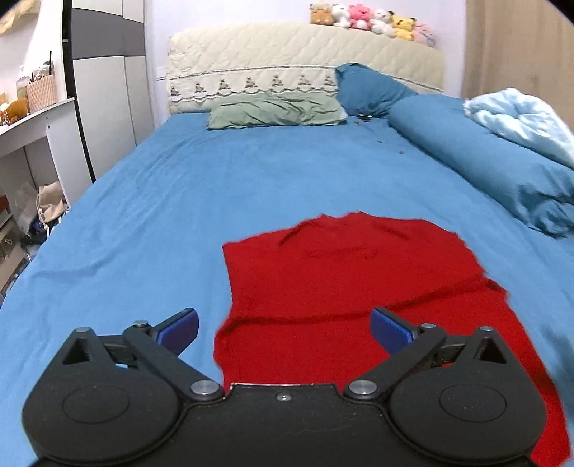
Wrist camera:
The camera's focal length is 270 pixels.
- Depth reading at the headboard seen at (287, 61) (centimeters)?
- 125.2cm
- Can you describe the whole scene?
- A red garment is spread out on a bed with a blue sheet, with black gripper parts in the foreground. Behind it are pillows, a cream padded headboard and a row of stuffed toys. A white desk stands on the left, and bunched bedding lies on the right.
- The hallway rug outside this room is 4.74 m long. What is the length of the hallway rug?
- The hallway rug is 4.74 m long.
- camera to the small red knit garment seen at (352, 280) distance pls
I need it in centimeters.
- 36.4cm
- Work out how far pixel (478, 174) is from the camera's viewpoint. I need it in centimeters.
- 58.2cm
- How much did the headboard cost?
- The photo can't show what the headboard cost.
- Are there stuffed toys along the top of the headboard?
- Yes, there are.
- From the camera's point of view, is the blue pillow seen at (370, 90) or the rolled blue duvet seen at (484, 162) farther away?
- the blue pillow
